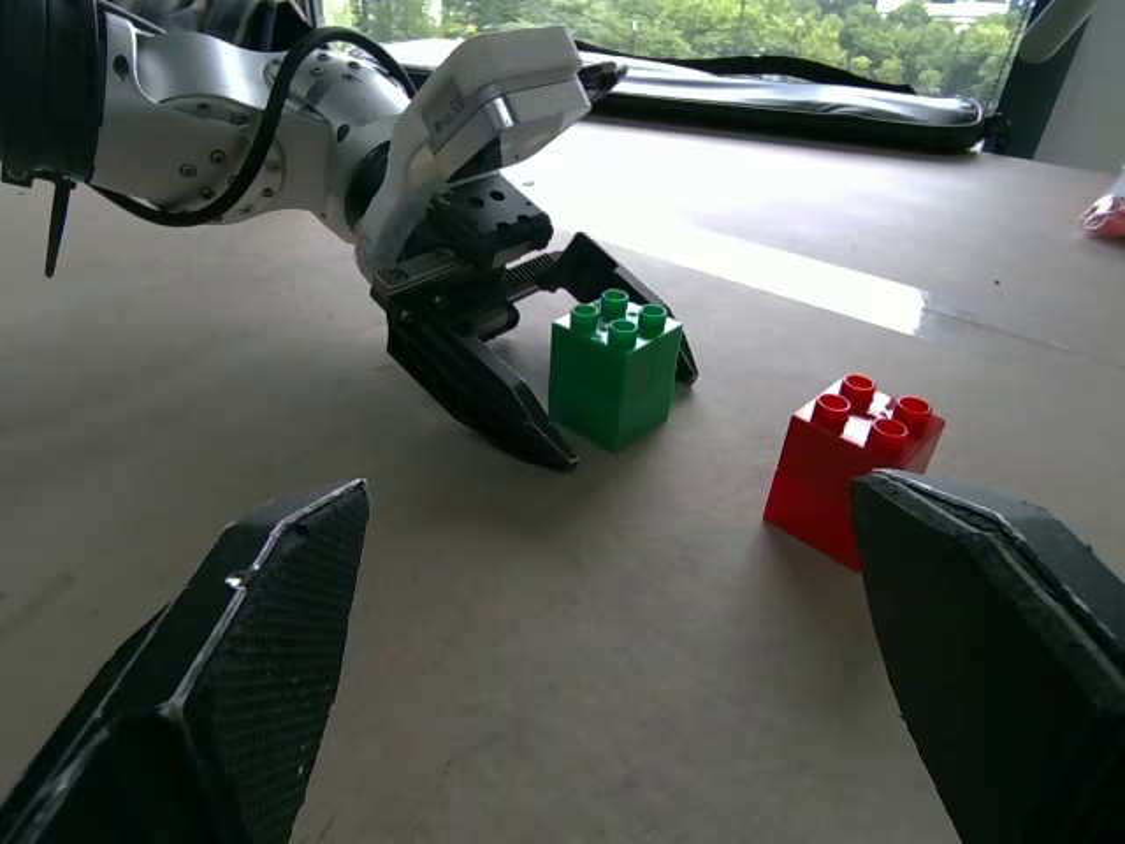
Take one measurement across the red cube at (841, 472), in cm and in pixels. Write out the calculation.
Actual span ≈ 4.7 cm
Edges: (803, 539), (886, 394)
Span in the image = √((886 - 803)² + (539 - 394)²) = 167 px
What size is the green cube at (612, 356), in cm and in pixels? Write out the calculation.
Actual span ≈ 5.1 cm
Edges: (600, 445), (622, 292)
Span in the image = √((622 - 600)² + (445 - 292)²) = 155 px
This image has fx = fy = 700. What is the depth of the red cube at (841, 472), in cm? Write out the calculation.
Distance from the camera = focal length × actual span / span in the image = 700 × 4.7 / 167 = 19.7 cm
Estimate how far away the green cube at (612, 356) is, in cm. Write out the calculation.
Distance from the camera = focal length × actual span / span in the image = 700 × 5.1 / 155 = 23.0 cm
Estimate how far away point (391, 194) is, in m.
0.237
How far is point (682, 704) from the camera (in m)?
0.154
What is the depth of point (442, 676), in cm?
15.8
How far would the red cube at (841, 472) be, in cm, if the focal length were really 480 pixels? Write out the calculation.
Distance from the camera = focal length × actual span / span in the image = 480 × 4.7 / 167 = 13.5 cm
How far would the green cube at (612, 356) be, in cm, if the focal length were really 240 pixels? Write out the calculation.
Distance from the camera = focal length × actual span / span in the image = 240 × 5.1 / 155 = 7.9 cm
